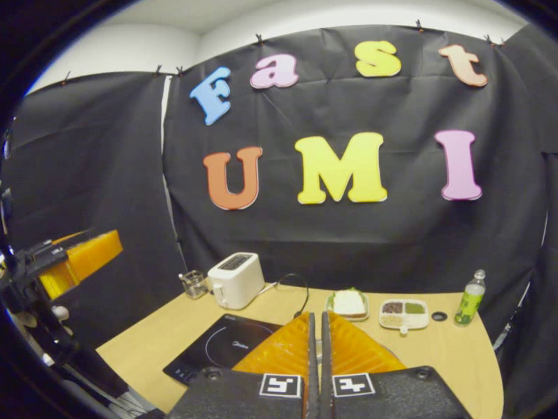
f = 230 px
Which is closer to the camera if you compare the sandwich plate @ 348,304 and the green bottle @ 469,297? the green bottle
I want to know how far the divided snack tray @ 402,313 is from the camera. 55 cm
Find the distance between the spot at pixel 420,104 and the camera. 67 cm
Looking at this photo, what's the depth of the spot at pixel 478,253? 63 cm
